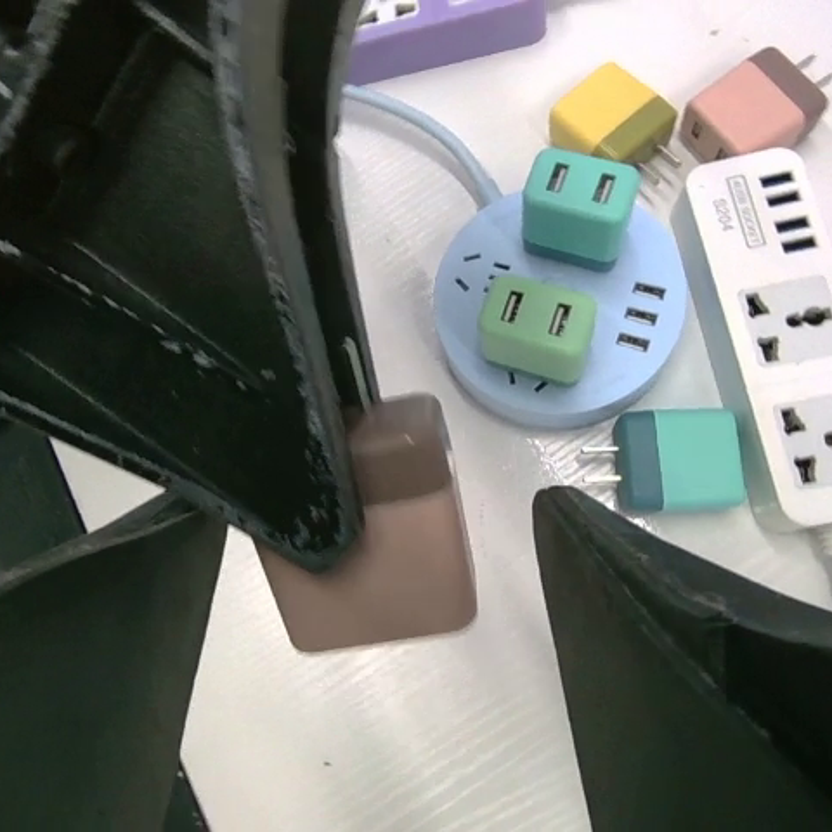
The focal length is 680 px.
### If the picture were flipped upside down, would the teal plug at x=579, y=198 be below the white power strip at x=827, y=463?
yes

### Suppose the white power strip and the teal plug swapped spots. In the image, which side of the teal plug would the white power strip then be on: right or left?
left

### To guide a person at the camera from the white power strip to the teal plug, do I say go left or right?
left

